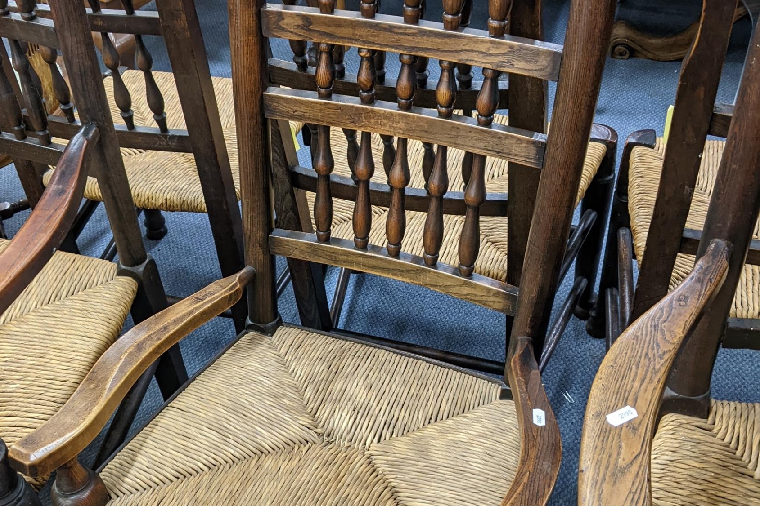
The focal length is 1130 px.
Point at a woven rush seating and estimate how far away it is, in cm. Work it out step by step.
Location: (324, 475)
Edge pixels: (111, 462), (506, 489)
Size in pixels = √((506 − 111)² + (489 − 462)²) = 396 px
True size ≈ 43.6 cm
Distance from the camera = focal length × true size / size in pixels = 1130 × 43.6 / 396 = 124.4 cm
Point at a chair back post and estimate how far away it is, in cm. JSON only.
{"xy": [583, 54], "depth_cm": 109.7}
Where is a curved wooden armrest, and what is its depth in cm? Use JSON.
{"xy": [621, 490], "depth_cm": 98.9}
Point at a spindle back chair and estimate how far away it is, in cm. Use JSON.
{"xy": [451, 53], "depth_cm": 116.9}
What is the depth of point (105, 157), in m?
1.412
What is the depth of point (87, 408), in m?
1.175
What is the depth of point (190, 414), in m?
1.319
